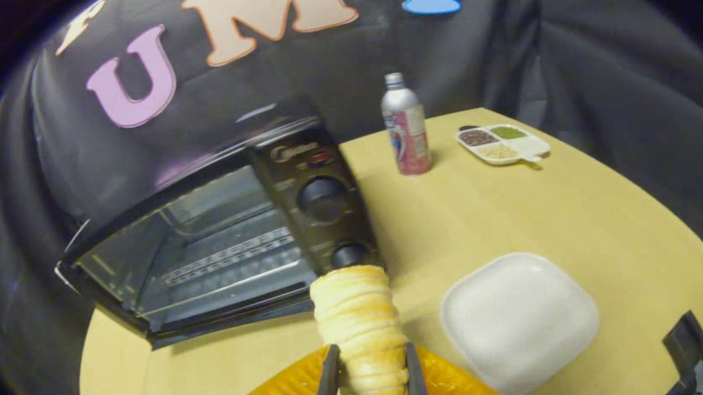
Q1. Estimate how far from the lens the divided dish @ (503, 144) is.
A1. roughly 17.7 inches

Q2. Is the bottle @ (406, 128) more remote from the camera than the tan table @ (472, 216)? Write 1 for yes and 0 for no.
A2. 1

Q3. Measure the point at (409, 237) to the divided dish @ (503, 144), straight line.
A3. roughly 11.5 inches

